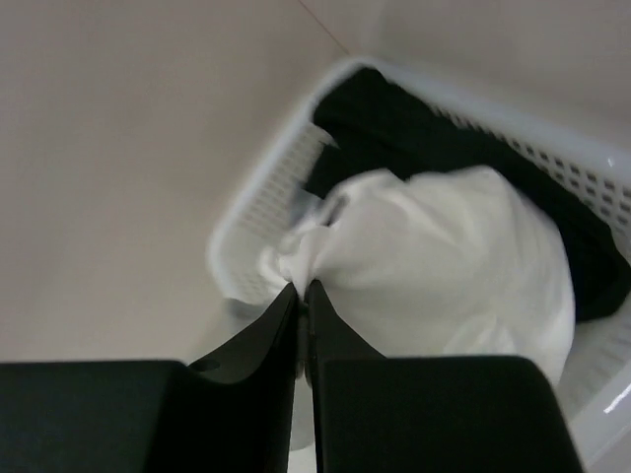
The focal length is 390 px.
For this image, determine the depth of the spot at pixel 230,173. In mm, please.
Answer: 398
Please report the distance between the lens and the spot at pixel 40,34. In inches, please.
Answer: 10.3
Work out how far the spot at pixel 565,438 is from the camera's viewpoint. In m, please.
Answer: 0.030
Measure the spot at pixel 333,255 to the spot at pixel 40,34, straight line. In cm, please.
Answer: 26.5
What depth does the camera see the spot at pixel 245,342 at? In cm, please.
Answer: 8.9
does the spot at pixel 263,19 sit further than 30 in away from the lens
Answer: No.
